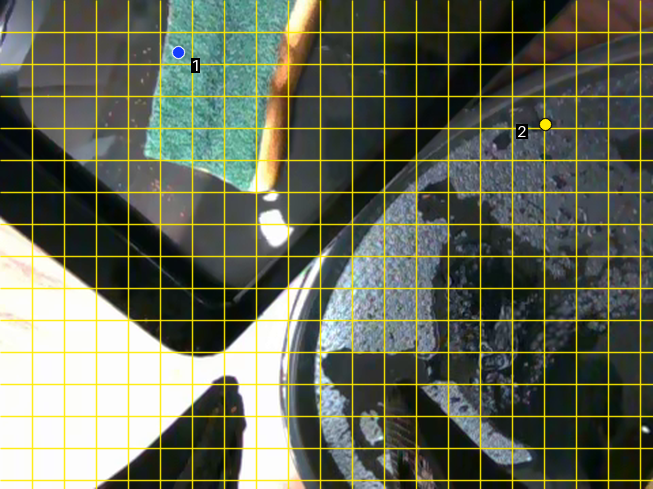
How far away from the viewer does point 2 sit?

Roughly 18.7 centimetres.

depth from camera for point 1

Roughly 16.6 centimetres.

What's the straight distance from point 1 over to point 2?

Roughly 15.1 centimetres.

